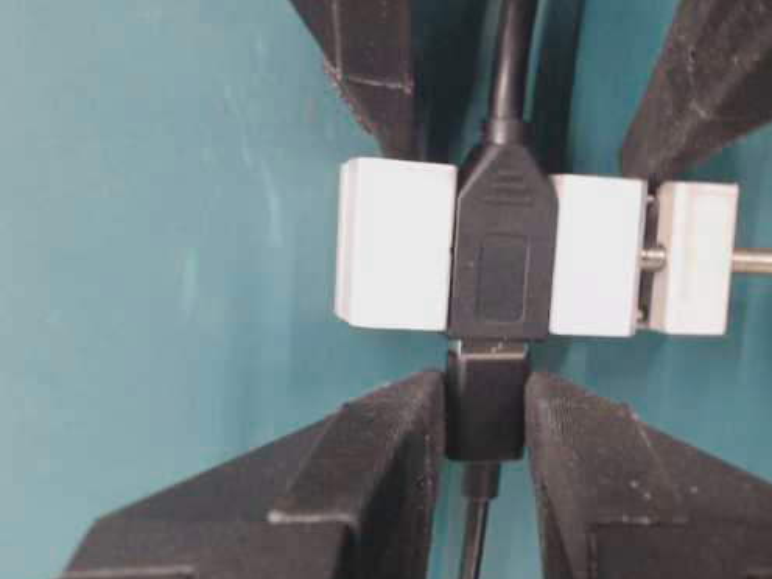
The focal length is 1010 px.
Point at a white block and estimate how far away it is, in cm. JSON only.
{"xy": [396, 204], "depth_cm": 15.9}
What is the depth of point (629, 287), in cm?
15.0
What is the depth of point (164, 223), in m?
0.159
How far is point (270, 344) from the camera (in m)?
0.166
